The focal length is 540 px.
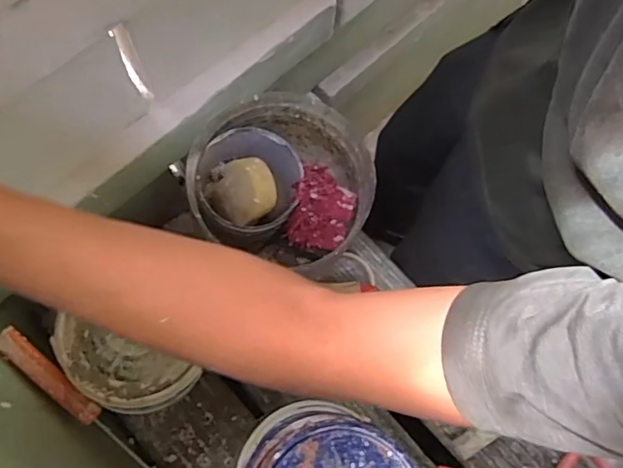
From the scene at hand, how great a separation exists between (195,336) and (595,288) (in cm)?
19.2

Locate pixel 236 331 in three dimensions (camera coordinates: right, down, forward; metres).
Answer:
(-0.041, 0.053, 0.295)

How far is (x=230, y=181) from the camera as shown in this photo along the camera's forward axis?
0.776 m

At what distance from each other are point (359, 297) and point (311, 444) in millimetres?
216

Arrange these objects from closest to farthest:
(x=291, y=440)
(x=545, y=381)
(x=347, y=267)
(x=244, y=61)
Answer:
(x=545, y=381)
(x=291, y=440)
(x=244, y=61)
(x=347, y=267)

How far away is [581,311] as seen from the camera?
0.739 feet

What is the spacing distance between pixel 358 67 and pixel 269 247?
40.5 centimetres

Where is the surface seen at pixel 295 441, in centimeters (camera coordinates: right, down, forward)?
(-1.4, 17.6, 46.6)

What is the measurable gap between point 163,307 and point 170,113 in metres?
0.423

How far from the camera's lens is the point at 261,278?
12.43 inches

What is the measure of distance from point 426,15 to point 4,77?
0.865 meters

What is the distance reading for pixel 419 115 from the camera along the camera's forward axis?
2.688 feet

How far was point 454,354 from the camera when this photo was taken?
0.255 meters

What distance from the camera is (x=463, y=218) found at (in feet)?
2.302

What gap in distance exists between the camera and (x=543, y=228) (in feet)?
1.696

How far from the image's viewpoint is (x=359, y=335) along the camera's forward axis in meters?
0.289

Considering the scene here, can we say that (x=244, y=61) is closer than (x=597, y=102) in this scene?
No

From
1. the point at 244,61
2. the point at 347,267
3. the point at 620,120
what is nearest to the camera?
the point at 620,120

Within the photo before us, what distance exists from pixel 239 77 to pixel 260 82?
0.050 m

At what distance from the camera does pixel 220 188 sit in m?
0.831

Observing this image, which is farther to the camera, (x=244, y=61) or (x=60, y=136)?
(x=244, y=61)

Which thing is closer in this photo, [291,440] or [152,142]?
[291,440]

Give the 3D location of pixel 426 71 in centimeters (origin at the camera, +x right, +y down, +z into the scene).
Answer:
(28.5, -40.5, 134.1)
